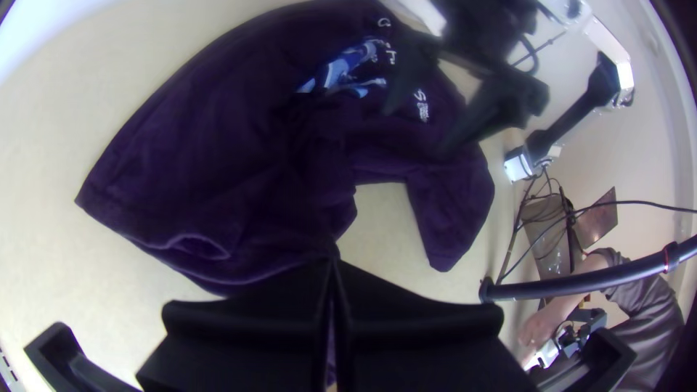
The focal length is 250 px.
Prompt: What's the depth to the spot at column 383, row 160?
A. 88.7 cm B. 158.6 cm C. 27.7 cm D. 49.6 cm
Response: C. 27.7 cm

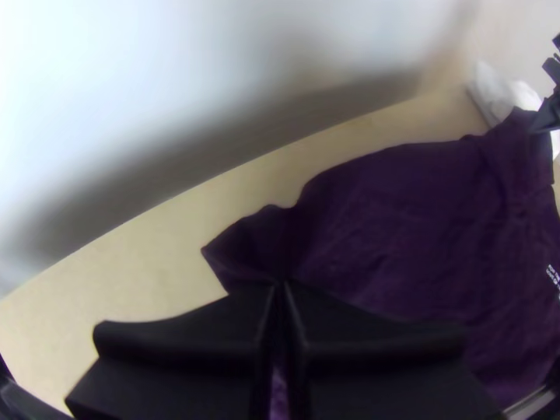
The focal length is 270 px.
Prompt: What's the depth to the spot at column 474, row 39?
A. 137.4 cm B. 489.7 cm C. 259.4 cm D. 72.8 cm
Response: D. 72.8 cm

